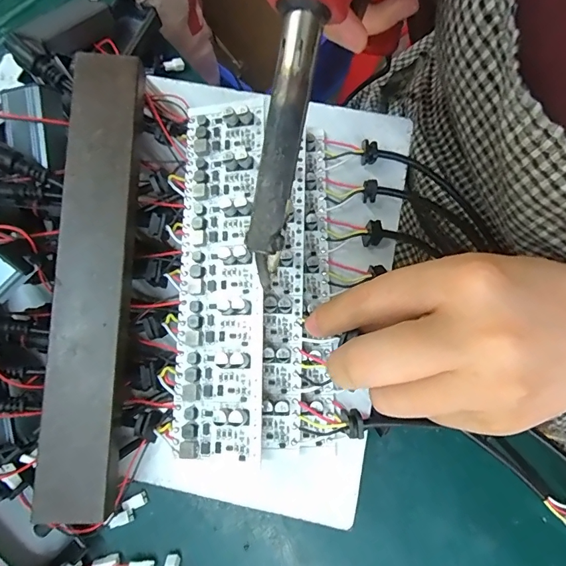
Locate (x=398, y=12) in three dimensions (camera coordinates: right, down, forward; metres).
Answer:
(0.057, -0.133, 0.203)

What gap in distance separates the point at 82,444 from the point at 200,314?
0.072 meters

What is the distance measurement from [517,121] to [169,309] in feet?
0.546

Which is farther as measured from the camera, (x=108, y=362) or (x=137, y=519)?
(x=137, y=519)

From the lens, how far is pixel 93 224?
0.606ft

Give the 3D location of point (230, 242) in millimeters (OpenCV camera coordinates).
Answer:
(-25, -19, 196)

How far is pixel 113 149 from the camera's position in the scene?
19.2cm

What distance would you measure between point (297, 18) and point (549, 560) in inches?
11.31

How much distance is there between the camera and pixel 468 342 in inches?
5.24

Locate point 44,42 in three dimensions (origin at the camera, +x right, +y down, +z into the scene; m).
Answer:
(-0.136, -0.137, 0.235)

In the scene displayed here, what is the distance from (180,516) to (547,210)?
0.240 m

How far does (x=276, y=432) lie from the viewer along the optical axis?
189 millimetres

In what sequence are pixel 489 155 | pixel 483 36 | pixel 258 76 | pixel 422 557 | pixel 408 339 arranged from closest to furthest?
pixel 408 339, pixel 483 36, pixel 489 155, pixel 422 557, pixel 258 76

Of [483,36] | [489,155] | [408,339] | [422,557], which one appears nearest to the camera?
[408,339]

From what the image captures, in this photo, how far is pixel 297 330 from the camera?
0.201 meters

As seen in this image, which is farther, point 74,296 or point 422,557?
point 422,557

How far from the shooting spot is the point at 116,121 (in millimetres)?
193

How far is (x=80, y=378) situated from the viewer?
0.584 feet

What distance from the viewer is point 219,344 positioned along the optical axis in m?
0.187

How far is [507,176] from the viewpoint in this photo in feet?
0.592

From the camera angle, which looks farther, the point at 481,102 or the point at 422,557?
the point at 422,557

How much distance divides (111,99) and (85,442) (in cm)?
15.5
